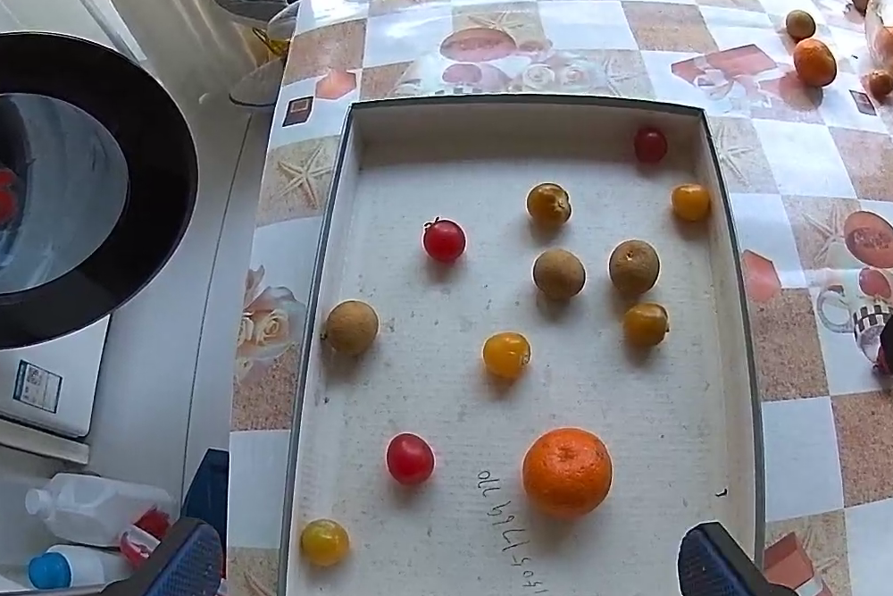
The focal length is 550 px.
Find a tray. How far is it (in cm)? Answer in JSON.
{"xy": [429, 591], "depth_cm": 24.1}
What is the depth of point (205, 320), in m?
0.938
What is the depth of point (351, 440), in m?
0.269
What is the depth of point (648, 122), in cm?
28.7
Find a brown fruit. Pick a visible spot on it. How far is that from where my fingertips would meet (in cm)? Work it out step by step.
Where the fingertips would meet: pixel (446, 508), depth ≈ 13.1 cm
Brown fruit: pixel (632, 260), depth ≈ 25.2 cm
Ahead = object depth - fingertip depth = 25.2 - 13.1 = 12.1 cm
Right of the fingertips ≈ 8.9 cm
Down from the fingertips ≈ -8.5 cm
Straight-line distance = √(ahead² + right² + down²) = √(12.1² + 8.9² + (-8.5)²) = 17.3 cm
